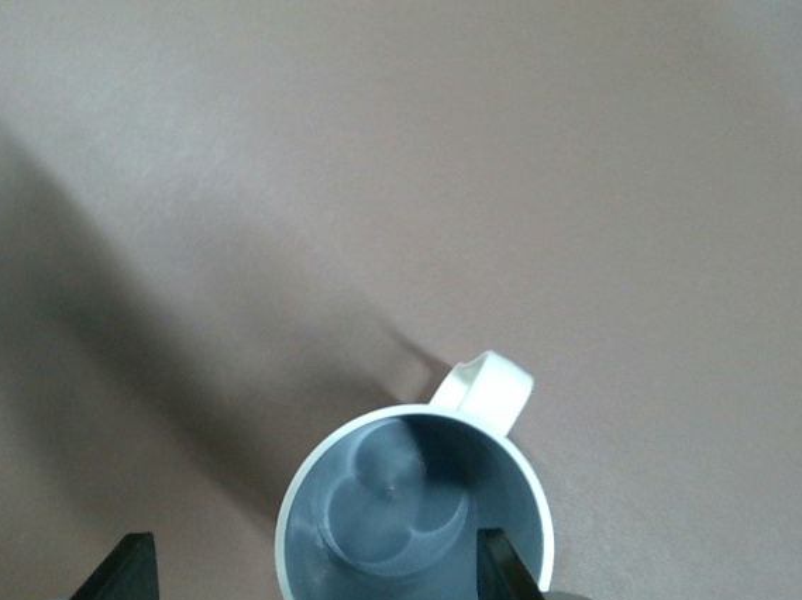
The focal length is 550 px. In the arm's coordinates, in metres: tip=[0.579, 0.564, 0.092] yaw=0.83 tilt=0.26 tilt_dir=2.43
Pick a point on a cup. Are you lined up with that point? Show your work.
Cup: pixel (386, 503)
Spot straight below the gripper: (330, 501)
Offset right in the picture: about 0.025 m
Offset up in the picture: about -0.001 m
Picture right, in the arm's axes = (cos(yaw), sin(yaw)) = (cos(0.83), sin(0.83)) = (0.675, 0.738)
Picture up, in the arm's axes = (-sin(yaw), cos(yaw)) = (-0.738, 0.675)
Move = offset right * picture right + offset up * picture up = 0.025 * (0.675, 0.738) + (-0.001) * (-0.738, 0.675) = (0.018, 0.018) m
New position = tip + move = (0.579, 0.564) + (0.018, 0.018) = (0.597, 0.582) m
Distance to move = sqrt(0.018^2 + 0.018^2) = 0.025 m
Lined up (within 0.02 m)? 0.025 >= 0.02, so no
